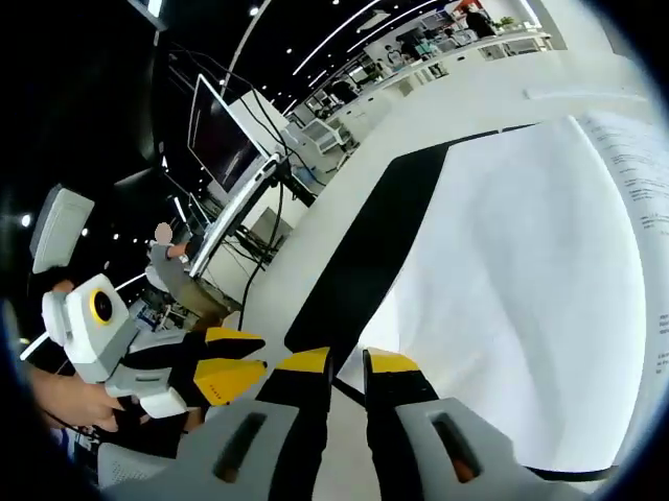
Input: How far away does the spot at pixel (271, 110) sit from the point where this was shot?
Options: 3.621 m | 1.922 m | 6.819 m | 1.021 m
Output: 3.621 m
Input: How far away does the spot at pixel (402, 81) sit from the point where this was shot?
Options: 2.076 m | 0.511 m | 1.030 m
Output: 2.076 m
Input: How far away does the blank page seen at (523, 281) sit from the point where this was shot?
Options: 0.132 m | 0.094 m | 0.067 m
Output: 0.094 m
